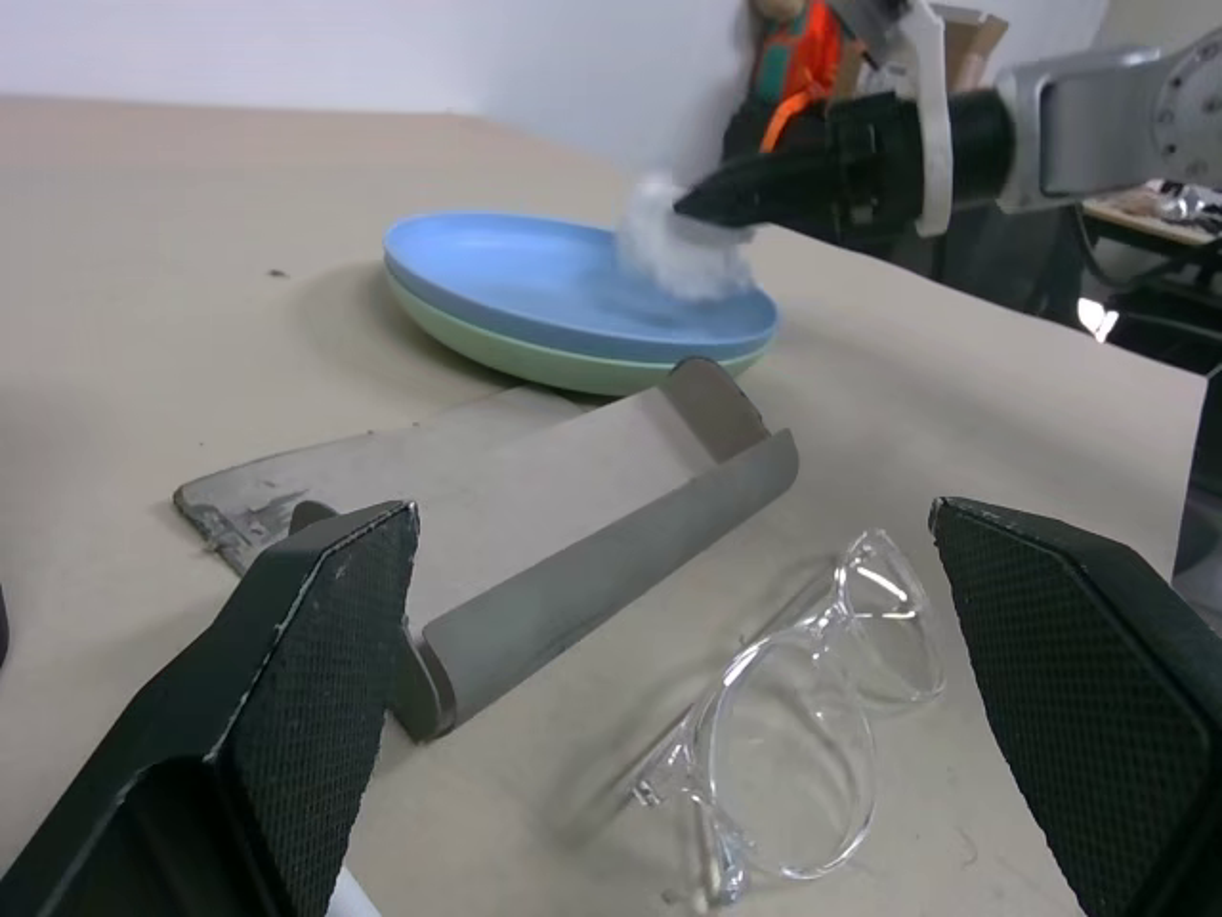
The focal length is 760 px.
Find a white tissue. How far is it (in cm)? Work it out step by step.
Location: (694, 258)
Endpoints: (624, 214), (751, 277)
Apparent span = √((751 − 624)² + (277 − 214)²) = 142 px
True span ≈ 6.3 cm
Depth = focal length × true span / apparent span = 760 × 6.3 / 142 = 33.7 cm
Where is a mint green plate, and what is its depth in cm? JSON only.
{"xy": [527, 362], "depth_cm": 26.9}
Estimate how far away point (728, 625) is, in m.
0.197
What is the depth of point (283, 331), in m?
0.289
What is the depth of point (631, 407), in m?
0.245
